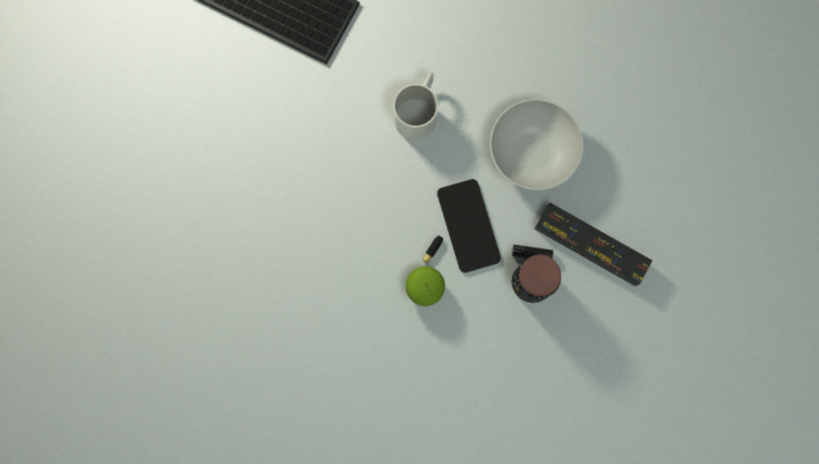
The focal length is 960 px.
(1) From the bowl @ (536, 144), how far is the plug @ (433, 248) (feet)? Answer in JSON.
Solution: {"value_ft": 0.9}
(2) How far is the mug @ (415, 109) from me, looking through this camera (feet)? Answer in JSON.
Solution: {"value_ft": 5.7}
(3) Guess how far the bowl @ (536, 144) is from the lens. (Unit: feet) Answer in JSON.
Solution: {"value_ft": 5.6}
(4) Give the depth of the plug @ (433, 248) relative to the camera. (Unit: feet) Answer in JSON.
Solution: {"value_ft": 5.5}
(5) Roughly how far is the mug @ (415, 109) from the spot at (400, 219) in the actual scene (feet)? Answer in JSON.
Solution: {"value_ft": 0.7}
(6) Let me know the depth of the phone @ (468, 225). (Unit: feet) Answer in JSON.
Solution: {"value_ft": 5.5}
